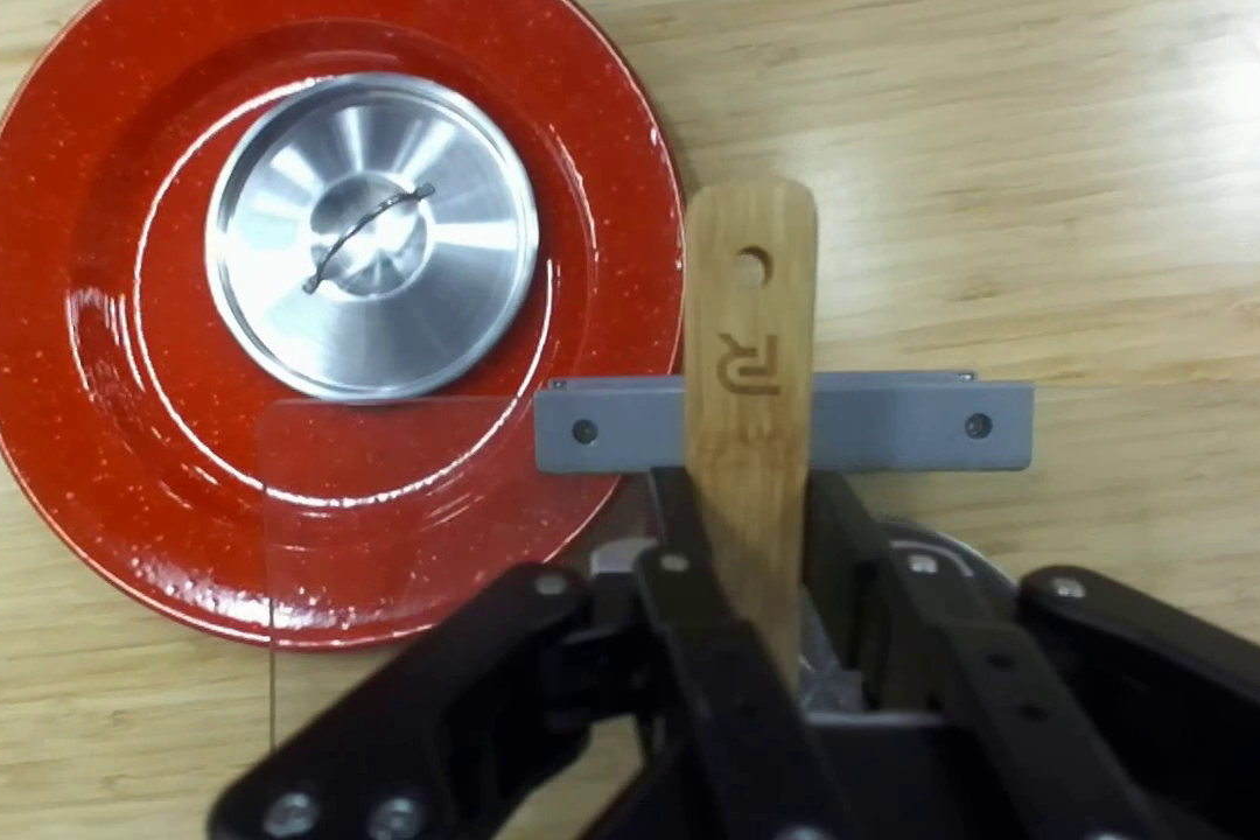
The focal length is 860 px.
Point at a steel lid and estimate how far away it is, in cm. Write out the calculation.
Location: (372, 308)
Opposite edges: (252, 357), (489, 119)
Apparent span = √((489 − 252)² + (357 − 119)²) = 336 px
Actual span ≈ 12.0 cm
Depth = focal length × actual span / apparent span = 860 × 12.0 / 336 = 30.7 cm
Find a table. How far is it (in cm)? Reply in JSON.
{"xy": [1078, 268], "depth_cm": 29.3}
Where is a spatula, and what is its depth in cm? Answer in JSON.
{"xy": [750, 363], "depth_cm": 15.9}
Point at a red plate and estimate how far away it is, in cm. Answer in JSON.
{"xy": [41, 232], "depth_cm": 30.5}
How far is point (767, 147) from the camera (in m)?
0.305
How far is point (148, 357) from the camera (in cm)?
31.5
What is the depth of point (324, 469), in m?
0.306
